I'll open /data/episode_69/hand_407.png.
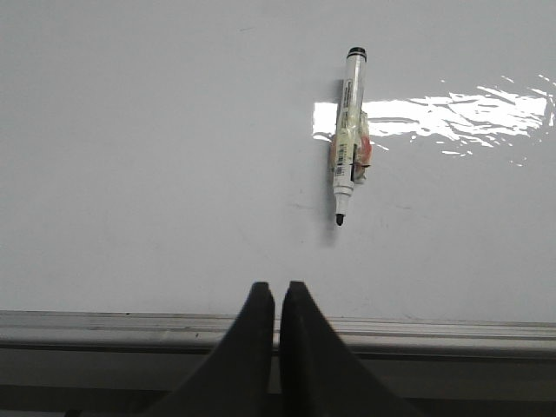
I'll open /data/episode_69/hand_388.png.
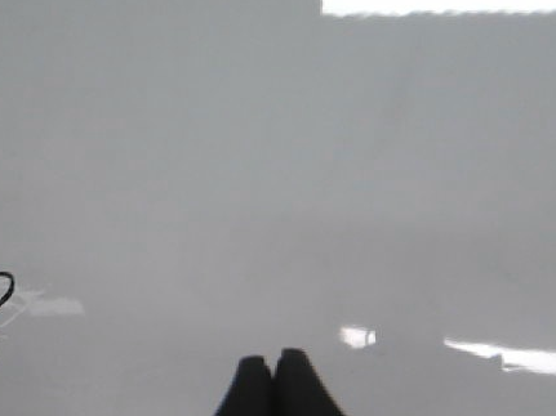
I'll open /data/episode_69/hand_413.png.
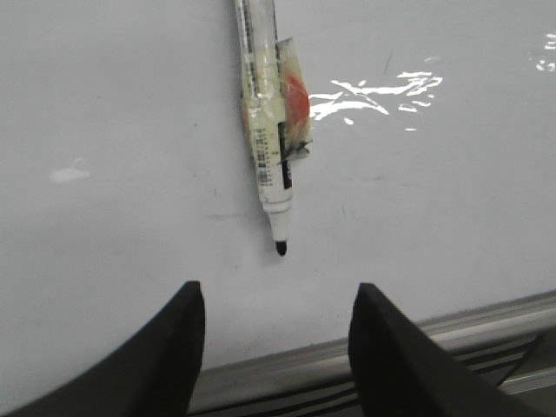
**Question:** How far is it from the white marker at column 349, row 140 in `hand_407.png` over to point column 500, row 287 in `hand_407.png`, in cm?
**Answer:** 14.2 centimeters

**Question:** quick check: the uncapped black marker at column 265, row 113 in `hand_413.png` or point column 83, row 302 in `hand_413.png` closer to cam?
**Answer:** The uncapped black marker at column 265, row 113 in `hand_413.png`

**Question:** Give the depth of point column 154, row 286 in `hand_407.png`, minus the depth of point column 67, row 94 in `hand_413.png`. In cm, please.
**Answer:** 10.5 centimeters

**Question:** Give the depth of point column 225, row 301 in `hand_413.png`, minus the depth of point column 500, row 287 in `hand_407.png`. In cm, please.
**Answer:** -7.9 centimeters

